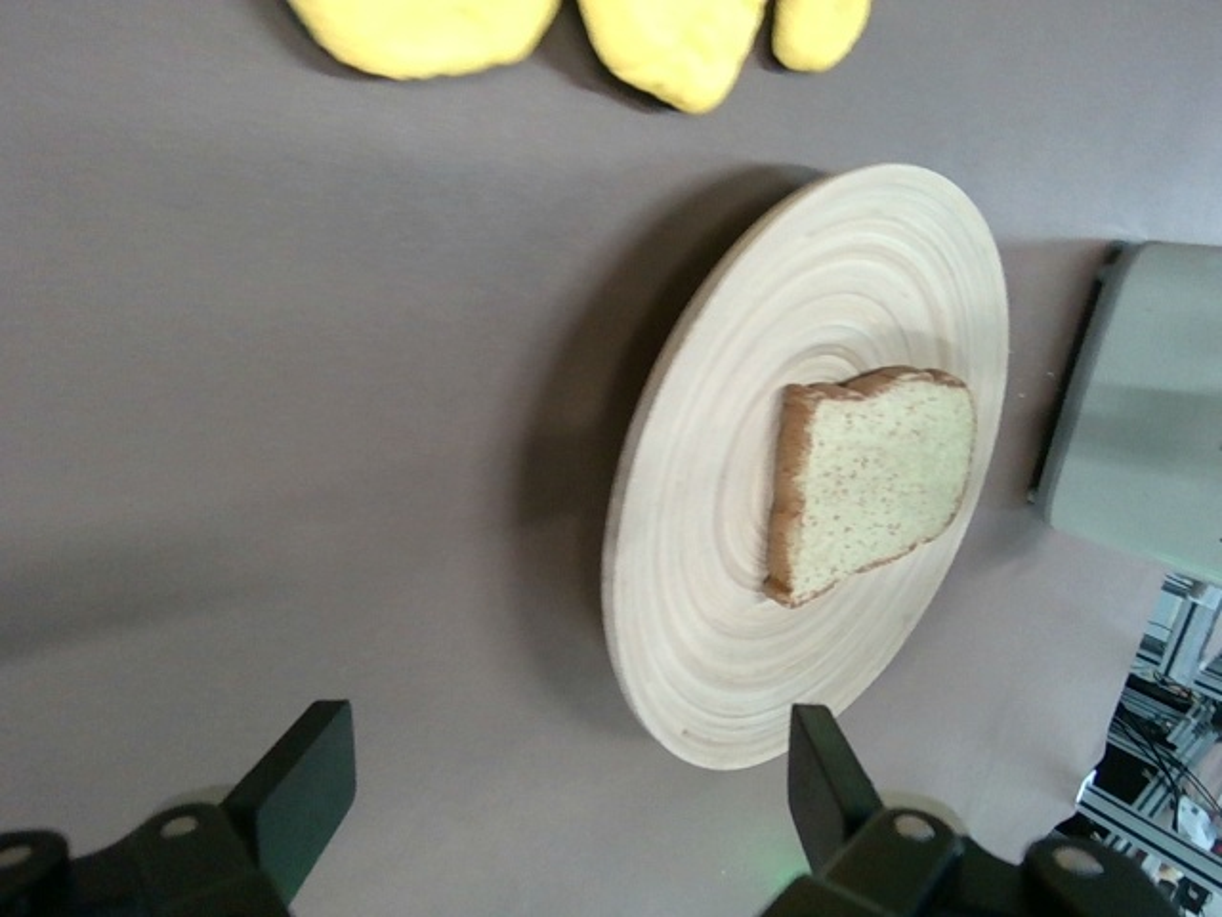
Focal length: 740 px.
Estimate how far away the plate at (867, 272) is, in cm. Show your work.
Real span: about 27.9 cm
Opposite edges: (681, 756), (925, 171)
Apparent span = sqrt((925 - 681)^2 + (756 - 171)^2) = 634 px
Distance = focal length * real span / apparent span = 740 * 27.9 / 634 = 32.6 cm
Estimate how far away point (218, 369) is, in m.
0.204
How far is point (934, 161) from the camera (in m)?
0.392
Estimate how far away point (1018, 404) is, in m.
0.566
